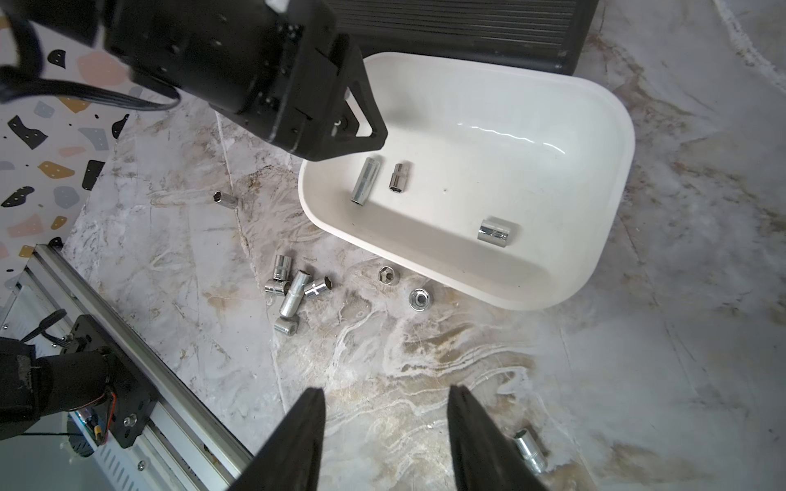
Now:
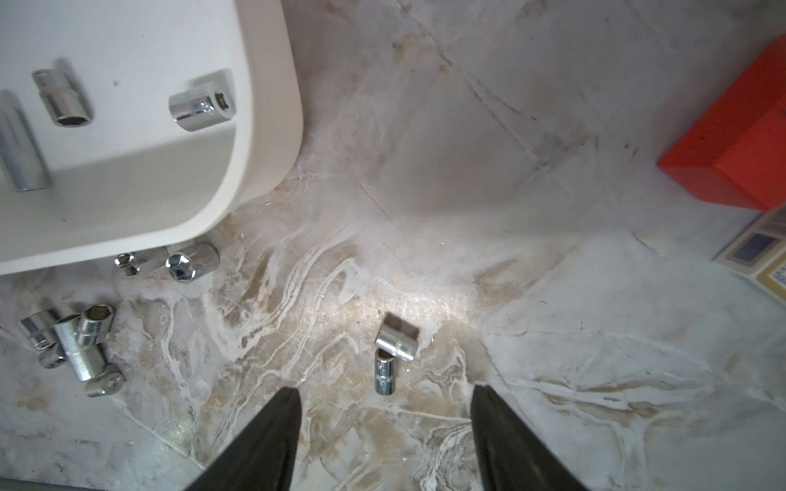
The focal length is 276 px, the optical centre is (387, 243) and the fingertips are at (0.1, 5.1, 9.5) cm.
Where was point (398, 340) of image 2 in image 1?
[535, 450]
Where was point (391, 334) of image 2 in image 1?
[531, 442]
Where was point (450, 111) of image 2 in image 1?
[644, 329]
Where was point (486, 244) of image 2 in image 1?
[635, 426]
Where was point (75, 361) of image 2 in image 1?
[288, 299]
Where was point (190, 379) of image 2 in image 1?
[343, 365]
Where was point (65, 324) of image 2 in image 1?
[304, 275]
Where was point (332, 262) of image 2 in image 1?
[509, 361]
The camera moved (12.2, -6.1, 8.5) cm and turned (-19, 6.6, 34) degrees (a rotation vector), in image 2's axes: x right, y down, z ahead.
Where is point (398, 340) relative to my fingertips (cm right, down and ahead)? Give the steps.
Match in image 1: (535, 450)
Lens distortion: small
Without the rotation = (535, 450) rotated by (19, -6.6, -34) degrees = (534, 245)
Disparity in x = 534 − 398 = 136 px
Pixels from centre = 534 − 387 = 147 px
Depth = (focal length × move right − pixels from centre × move ahead) / disparity = (276 × 12.2 − 147 × 8.5) / 136 = (3367.2 − 1249.5) / 136 = 2117.7 / 136 = 15.6 cm
Right of the camera ≈ 0.6 cm
Down from the camera ≈ 5.1 cm
Offset = (right, down, depth) − fingertips = (0.6, 5.1, 15.6) − (0.1, 5.1, 9.5) = (0.5, 0.0, 6.1) cm
Between the fingers? no
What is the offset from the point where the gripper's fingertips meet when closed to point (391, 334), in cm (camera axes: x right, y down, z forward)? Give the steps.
Match in image 1: (531, 442)
Lens distortion: small
Without the rotation = (531, 442) rotated by (19, -6.6, -34) degrees = (529, 241)
Disparity in x = 529 − 391 = 138 px
Pixels from centre = 529 − 387 = 142 px
Depth = (focal length × move right − pixels from centre × move ahead) / disparity = (276 × 12.2 − 142 × 8.5) / 138 = (3367.2 − 1207) / 138 = 2160.2 / 138 = 15.7 cm
Right of the camera ≈ 0.3 cm
Down from the camera ≈ 4.8 cm
Offset = (right, down, depth) − fingertips = (0.3, 4.8, 15.7) − (0.1, 5.1, 9.5) = (0.2, -0.3, 6.2) cm
Between the fingers? no
